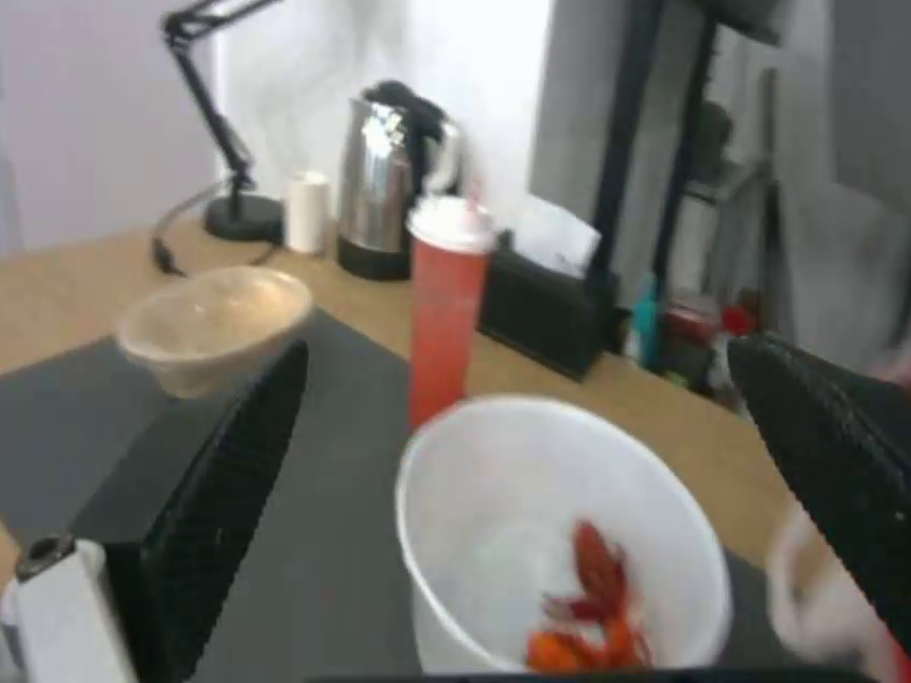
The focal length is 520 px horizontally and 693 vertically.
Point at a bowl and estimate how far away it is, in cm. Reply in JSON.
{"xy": [205, 331], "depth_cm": 60.0}
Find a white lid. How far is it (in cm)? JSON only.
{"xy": [452, 223], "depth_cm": 51.0}
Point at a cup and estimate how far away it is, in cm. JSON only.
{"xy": [309, 189], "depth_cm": 87.0}
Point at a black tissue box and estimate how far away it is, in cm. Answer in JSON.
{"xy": [549, 315], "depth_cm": 73.5}
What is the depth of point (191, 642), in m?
0.079
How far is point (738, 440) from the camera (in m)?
0.687
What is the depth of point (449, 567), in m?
0.443
